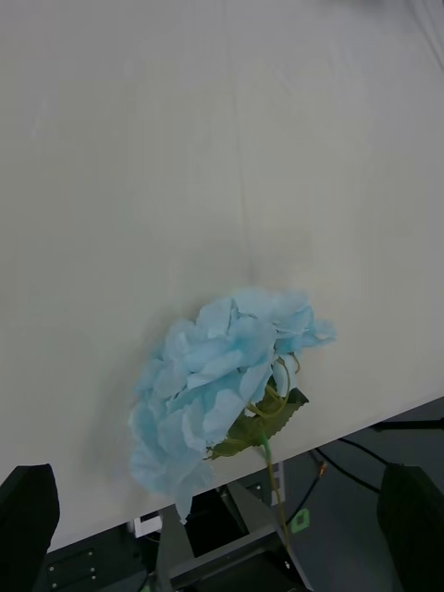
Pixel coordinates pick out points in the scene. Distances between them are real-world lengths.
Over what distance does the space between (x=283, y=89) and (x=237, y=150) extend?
2.73 inches

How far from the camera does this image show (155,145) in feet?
0.849

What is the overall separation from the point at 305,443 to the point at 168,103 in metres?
0.307

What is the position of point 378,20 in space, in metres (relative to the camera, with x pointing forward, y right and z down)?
(0.332, 0.147, -0.256)

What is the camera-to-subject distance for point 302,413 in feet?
1.074

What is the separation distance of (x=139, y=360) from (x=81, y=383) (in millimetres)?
42

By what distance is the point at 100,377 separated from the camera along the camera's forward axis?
0.254 metres

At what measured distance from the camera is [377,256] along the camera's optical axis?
1.147ft

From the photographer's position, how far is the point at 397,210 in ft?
1.169

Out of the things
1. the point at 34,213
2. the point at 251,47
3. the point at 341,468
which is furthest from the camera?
the point at 341,468

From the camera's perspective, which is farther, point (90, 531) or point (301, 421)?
point (301, 421)

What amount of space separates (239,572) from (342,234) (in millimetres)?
453

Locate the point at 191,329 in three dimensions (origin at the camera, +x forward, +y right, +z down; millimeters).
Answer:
(245, -20, 23)

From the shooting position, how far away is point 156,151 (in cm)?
25.9

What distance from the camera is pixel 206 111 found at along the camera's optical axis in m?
0.272

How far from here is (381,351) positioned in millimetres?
361

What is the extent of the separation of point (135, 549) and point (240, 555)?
0.518m

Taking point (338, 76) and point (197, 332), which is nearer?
point (197, 332)

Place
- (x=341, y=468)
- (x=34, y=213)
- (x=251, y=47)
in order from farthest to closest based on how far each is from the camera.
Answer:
(x=341, y=468) → (x=251, y=47) → (x=34, y=213)

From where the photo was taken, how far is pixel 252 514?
1.758 ft

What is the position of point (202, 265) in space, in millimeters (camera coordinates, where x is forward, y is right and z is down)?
(279, -14, -24)

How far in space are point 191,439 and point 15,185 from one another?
0.189 m

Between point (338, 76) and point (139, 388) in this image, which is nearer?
point (139, 388)
